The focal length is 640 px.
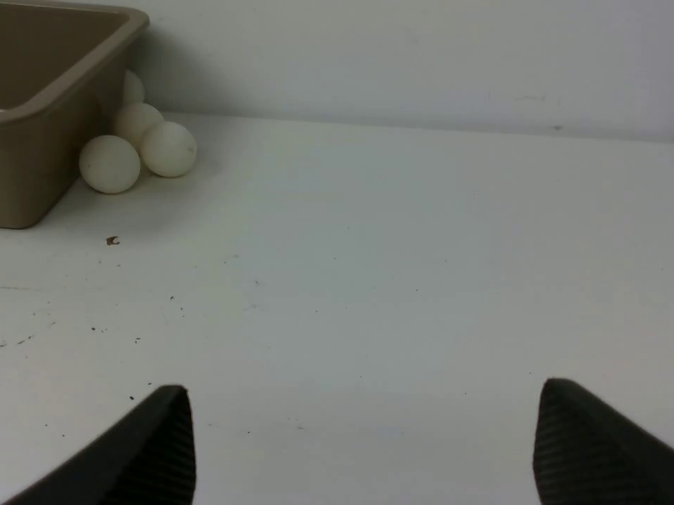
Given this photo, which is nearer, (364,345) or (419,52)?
(364,345)

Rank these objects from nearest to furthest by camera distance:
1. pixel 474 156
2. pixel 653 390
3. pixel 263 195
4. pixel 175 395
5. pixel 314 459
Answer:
pixel 175 395 → pixel 314 459 → pixel 653 390 → pixel 263 195 → pixel 474 156

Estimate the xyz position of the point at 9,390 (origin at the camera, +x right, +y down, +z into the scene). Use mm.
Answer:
(-161, 68, 315)

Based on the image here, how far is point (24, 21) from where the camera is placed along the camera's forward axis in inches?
20.93

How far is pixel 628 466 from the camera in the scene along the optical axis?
8.4 cm

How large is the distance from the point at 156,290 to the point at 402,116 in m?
0.318

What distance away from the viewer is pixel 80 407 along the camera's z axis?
1.011 feet

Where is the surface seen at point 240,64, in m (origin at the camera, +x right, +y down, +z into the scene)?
(-0.087, -0.170, 0.583)

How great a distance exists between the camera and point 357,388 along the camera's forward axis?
0.323 m

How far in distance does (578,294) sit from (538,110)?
26.0cm

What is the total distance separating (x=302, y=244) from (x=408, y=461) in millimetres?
185

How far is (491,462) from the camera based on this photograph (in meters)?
0.288

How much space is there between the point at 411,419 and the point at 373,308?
8.5 cm

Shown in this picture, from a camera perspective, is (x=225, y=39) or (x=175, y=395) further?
(x=225, y=39)

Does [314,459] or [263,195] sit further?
[263,195]

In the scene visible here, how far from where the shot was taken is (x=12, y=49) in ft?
1.787

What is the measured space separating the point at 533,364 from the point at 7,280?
31.0cm

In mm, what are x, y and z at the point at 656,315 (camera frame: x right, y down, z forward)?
(193, 38, 383)

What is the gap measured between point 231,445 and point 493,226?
0.257m

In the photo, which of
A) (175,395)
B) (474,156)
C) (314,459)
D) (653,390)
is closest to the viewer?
(175,395)

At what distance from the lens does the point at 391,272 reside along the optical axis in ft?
1.337

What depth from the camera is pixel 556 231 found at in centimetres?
45.9

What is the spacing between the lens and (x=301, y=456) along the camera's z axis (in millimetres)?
287
